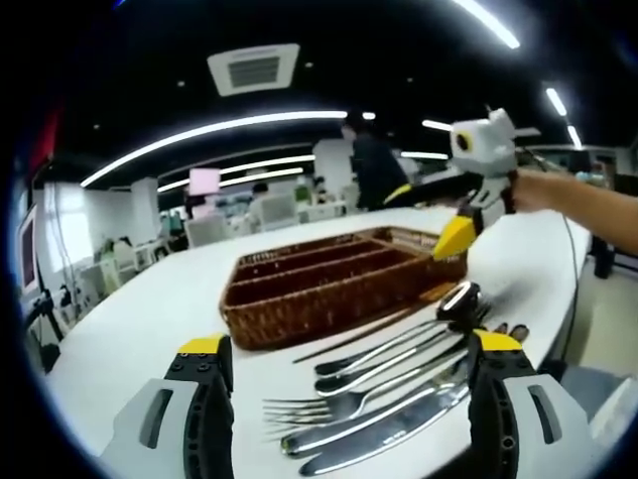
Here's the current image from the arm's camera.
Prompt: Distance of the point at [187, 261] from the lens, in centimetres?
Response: 71.4 cm

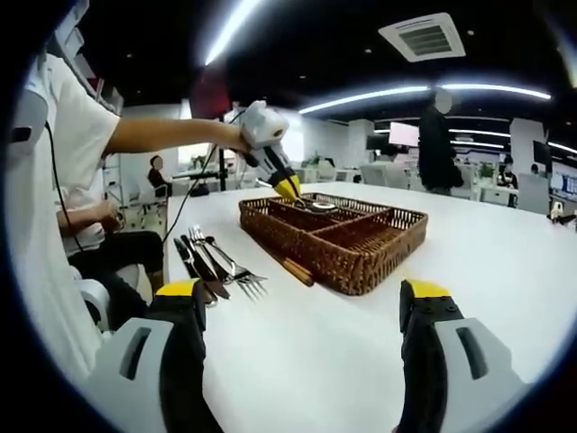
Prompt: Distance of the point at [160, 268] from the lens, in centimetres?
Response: 81.4 cm

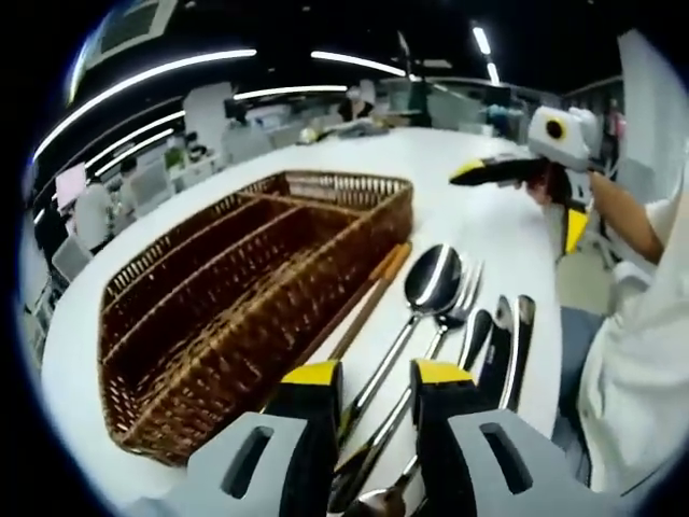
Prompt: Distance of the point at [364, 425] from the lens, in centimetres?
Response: 10.4 cm

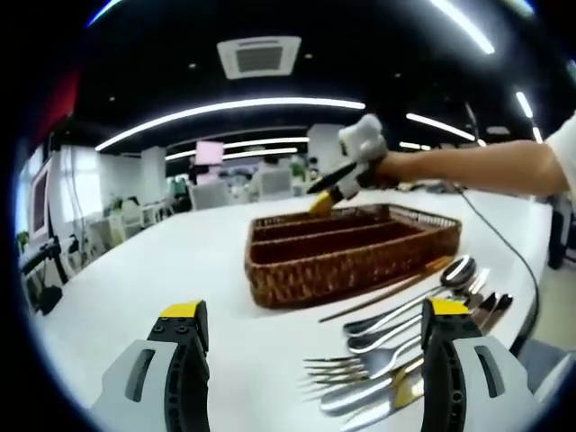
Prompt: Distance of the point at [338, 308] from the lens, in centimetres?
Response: 17.9 cm

